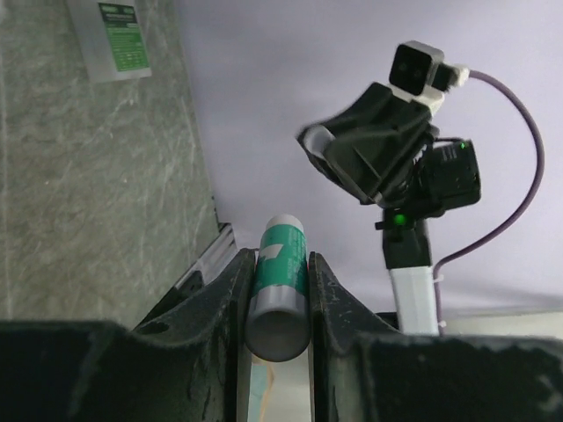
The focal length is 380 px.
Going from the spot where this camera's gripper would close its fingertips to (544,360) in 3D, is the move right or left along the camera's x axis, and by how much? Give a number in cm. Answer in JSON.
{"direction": "right", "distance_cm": 2.1}

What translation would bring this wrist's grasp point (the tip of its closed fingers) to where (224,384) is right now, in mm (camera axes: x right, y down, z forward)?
(-14, 20, -65)

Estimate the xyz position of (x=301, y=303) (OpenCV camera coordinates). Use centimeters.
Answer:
(0.6, 2.8, 11.4)

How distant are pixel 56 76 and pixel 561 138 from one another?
0.871m

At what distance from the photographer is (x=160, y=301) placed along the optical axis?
0.654 m

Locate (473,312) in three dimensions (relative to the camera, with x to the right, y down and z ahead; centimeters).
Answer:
(49.3, 26.0, 94.4)

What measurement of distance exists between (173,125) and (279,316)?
25.80 inches

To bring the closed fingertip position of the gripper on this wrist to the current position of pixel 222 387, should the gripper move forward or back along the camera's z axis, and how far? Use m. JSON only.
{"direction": "back", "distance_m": 0.068}

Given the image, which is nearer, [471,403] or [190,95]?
[471,403]

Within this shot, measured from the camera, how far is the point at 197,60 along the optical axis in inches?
31.26

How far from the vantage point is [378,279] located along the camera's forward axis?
90.3cm

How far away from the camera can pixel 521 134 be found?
0.735m

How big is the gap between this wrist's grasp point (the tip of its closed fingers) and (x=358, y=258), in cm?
76.8

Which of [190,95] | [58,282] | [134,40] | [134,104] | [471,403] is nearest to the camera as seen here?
[471,403]

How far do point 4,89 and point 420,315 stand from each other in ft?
1.828

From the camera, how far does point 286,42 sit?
2.433 ft

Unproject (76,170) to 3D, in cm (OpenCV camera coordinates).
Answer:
(-25.6, -5.1, 48.7)

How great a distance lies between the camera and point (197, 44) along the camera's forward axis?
782 mm

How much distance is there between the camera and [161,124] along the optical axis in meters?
0.669

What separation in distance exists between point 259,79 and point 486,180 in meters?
0.523

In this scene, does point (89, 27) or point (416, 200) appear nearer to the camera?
point (416, 200)

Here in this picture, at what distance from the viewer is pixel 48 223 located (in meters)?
0.446

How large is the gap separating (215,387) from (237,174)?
81.8cm

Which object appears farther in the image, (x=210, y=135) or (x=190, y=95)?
(x=210, y=135)

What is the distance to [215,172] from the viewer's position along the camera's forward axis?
890 millimetres

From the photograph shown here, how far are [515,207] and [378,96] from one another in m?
0.622

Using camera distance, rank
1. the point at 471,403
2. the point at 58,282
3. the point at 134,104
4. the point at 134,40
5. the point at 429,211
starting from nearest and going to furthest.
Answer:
the point at 471,403 → the point at 429,211 → the point at 58,282 → the point at 134,40 → the point at 134,104
